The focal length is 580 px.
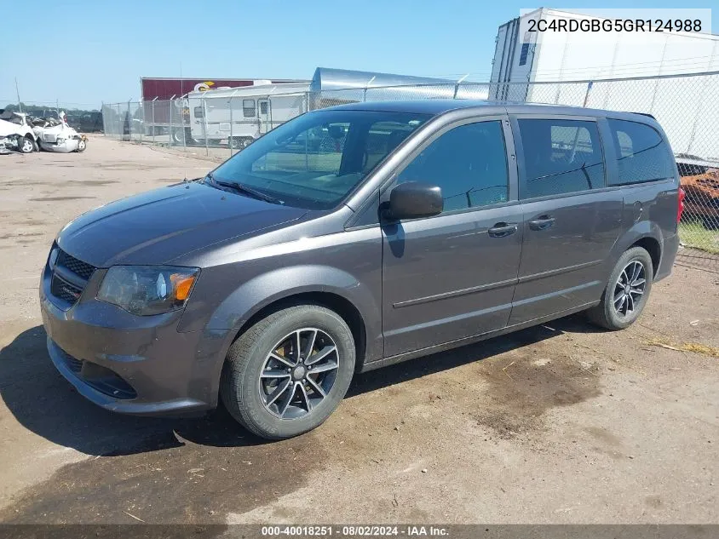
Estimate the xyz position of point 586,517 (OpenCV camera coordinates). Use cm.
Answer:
(107, 117, 271)

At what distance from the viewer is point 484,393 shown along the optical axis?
12.7ft

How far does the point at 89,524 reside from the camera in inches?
98.9

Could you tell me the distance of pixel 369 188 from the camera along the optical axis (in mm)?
3309

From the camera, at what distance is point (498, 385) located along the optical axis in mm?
4020

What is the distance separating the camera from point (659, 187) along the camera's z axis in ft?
16.4

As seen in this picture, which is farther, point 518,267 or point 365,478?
point 518,267

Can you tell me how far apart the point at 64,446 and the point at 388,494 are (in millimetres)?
1744

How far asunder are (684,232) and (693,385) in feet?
20.8

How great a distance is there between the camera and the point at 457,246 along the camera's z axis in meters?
3.59

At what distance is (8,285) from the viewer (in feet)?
18.4

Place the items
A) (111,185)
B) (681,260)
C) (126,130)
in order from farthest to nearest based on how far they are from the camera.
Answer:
(126,130) > (111,185) > (681,260)

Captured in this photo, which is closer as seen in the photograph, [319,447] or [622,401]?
[319,447]

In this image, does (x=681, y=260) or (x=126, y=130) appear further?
(x=126, y=130)

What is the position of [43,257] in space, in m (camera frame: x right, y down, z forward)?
(-3.64, -0.14, 6.65)

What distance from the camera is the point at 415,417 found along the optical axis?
3535 mm

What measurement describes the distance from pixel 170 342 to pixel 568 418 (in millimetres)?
2447

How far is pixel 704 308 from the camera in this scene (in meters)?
5.86

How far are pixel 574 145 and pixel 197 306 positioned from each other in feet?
10.3

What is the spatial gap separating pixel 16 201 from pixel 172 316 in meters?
9.77

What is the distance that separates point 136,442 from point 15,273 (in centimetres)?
382

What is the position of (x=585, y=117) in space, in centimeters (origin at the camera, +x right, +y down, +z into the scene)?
(178, -120, 453)

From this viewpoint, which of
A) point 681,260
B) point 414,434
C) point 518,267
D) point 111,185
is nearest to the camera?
point 414,434
